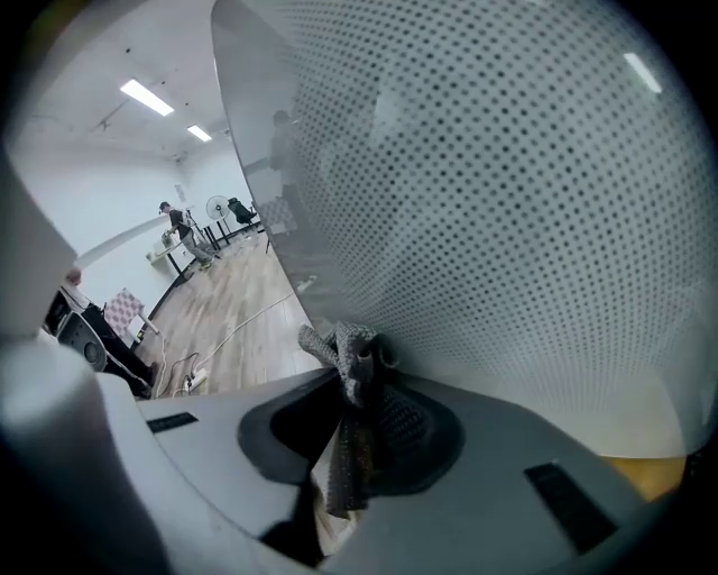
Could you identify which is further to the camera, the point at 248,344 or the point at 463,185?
the point at 248,344

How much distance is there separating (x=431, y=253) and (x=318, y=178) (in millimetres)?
61

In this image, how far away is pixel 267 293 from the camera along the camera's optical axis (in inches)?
69.20

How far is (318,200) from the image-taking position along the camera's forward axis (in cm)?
7.8

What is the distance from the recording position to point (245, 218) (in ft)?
13.106

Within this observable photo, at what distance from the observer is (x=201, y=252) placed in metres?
3.046

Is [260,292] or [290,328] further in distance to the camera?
[260,292]

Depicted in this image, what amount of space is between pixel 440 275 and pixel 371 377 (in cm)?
6.7

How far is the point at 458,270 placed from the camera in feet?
0.200

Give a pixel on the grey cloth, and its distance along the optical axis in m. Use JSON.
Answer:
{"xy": [350, 365], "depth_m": 0.090}

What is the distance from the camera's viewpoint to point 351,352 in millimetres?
93

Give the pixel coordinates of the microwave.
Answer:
[505,202]

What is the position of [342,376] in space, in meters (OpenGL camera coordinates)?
(-0.008, -0.053, -0.091)

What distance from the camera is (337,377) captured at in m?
0.091

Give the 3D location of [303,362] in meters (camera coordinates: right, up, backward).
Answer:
(-0.350, -0.499, -1.025)

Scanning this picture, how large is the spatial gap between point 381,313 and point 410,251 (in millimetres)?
43

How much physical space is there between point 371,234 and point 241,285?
247.0 centimetres

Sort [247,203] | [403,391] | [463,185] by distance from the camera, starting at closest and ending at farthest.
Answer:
[463,185], [403,391], [247,203]

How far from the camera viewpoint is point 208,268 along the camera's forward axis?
2869 millimetres
